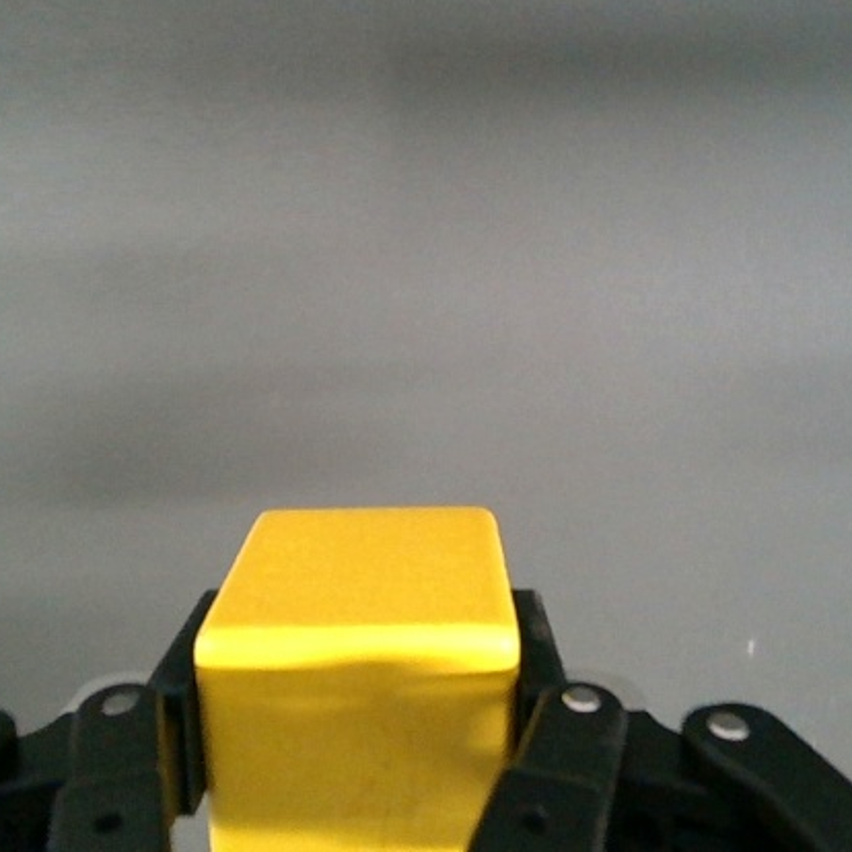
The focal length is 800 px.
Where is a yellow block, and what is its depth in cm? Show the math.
Pixel: (357, 645)
Endpoints: (198, 680), (515, 680)
Apparent size = 515 − 198 = 317 px
Physical size ≈ 4.7 cm
Distance = focal length × physical size ÷ apparent size = 800 × 4.7 ÷ 317 = 11.9 cm
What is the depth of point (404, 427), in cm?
42.2
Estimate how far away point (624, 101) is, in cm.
37.4
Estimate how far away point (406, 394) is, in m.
0.416
